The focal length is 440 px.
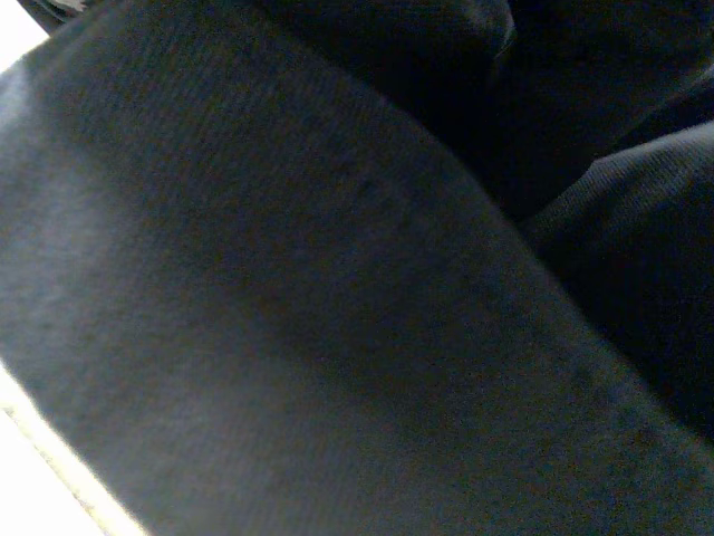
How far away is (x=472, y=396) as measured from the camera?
0.071 meters
